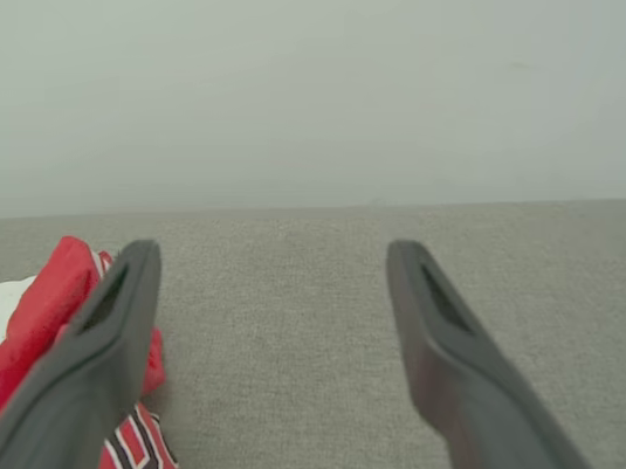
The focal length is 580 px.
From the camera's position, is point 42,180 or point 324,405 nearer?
point 324,405

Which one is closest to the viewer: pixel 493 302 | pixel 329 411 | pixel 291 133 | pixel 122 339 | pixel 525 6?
pixel 122 339

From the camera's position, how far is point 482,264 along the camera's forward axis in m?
0.404

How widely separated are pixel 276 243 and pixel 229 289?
0.067 meters

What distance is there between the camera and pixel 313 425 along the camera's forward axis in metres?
0.289

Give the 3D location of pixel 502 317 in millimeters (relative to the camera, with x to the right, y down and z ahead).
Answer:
(113, 50, 353)

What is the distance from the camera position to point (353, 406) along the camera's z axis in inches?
11.70

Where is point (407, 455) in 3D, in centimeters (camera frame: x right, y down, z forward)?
(4.4, 10.4, 27.4)

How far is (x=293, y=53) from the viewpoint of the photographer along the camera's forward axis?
0.599 meters

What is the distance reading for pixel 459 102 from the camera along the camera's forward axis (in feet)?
2.029

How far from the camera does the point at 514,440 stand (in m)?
0.072

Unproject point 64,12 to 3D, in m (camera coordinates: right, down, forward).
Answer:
(-0.267, -0.240, 0.589)

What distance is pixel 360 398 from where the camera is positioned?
0.993 feet

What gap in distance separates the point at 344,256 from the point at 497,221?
0.132 metres

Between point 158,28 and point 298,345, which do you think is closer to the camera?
point 298,345

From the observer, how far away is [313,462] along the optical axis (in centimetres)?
27.1

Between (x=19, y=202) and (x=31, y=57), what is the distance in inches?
7.79

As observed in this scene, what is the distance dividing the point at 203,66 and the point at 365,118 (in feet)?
0.613

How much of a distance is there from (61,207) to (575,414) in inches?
25.05

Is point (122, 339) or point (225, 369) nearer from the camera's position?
point (122, 339)

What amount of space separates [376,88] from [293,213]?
200 mm

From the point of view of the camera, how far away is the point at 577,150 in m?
0.640

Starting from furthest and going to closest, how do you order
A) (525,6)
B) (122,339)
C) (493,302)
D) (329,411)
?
(525,6), (493,302), (329,411), (122,339)
